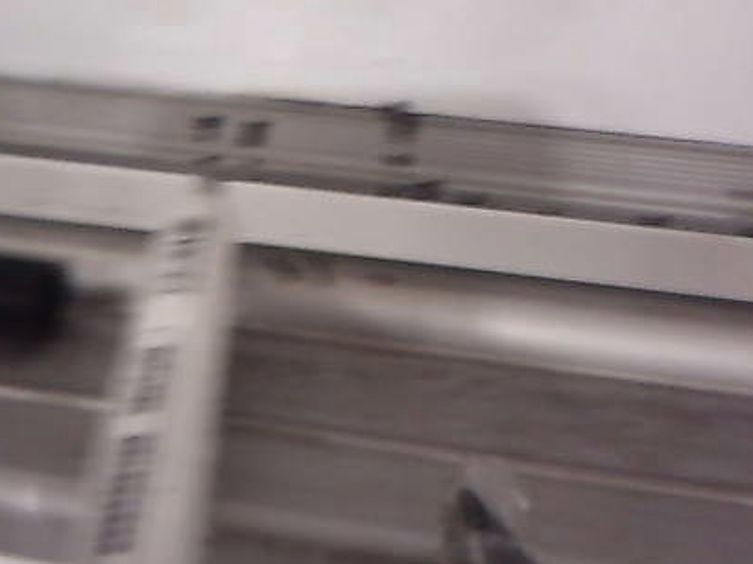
1. Which side of the photo is the whiteboard tray at (541, 375) not on, left or right?
left
2. Would the marker at (155, 413) sit on the left once the photo is rotated through 180 degrees?
no
3. If this photo were cropped to just its left half, would most of the whiteboard tray at (541, 375) survive the crop?
no
